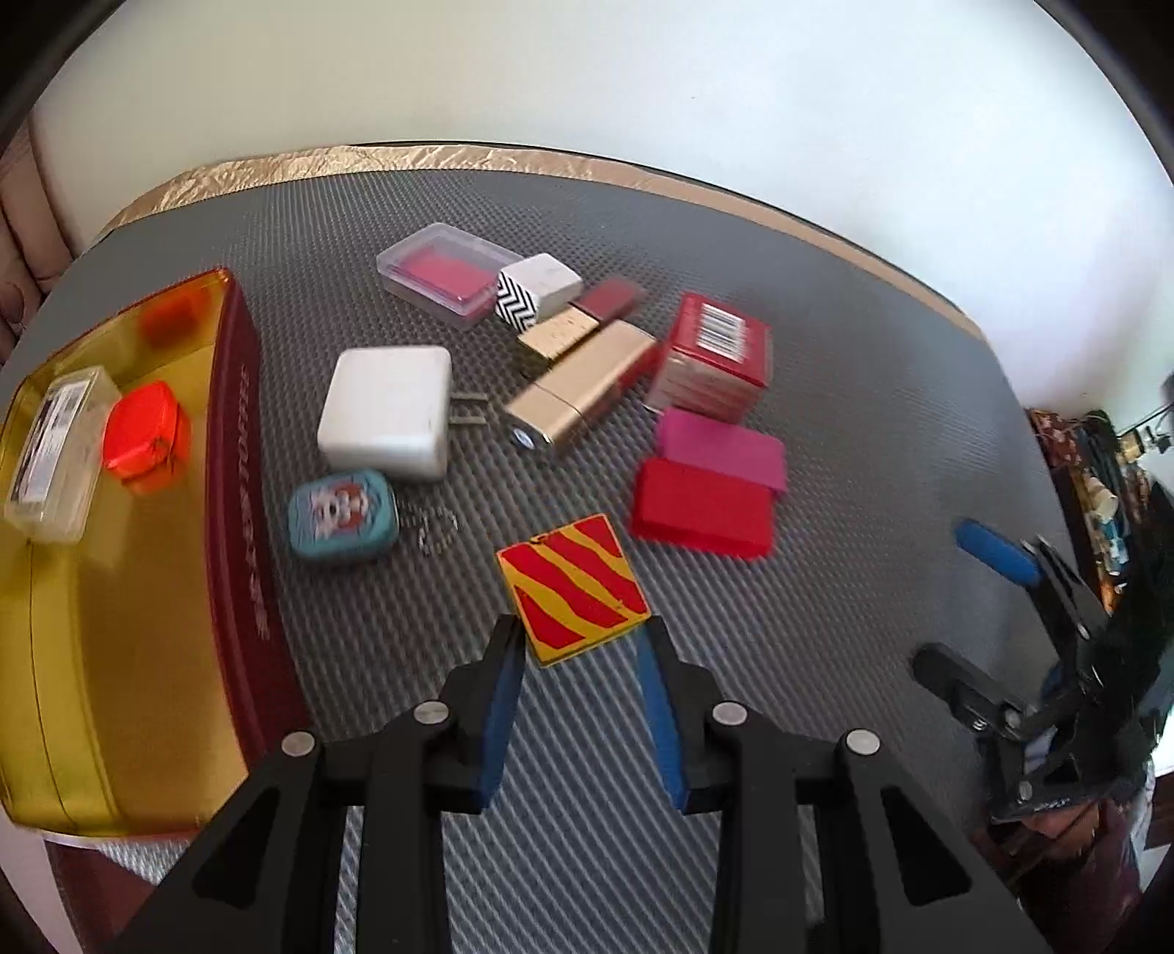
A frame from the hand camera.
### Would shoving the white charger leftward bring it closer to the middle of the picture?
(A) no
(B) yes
A

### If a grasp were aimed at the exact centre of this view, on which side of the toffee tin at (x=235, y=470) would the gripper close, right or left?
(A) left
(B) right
B

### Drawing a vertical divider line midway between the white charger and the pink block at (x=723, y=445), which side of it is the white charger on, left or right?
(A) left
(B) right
A

